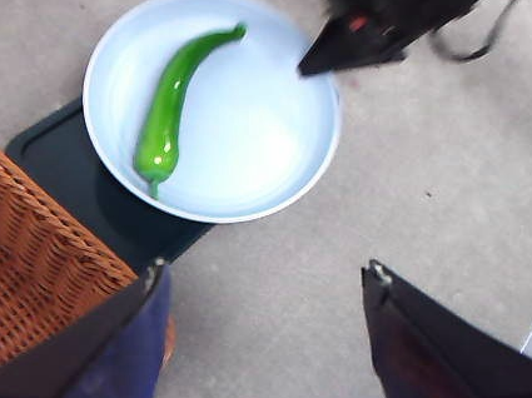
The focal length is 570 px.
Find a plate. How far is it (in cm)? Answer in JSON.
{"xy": [260, 124], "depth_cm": 49.7}
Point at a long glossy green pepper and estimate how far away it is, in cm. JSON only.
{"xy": [157, 147], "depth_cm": 42.8}
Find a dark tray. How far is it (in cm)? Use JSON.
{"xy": [54, 152], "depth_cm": 45.7}
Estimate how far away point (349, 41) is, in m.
0.420
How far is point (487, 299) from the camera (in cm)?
45.8
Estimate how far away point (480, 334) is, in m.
0.084
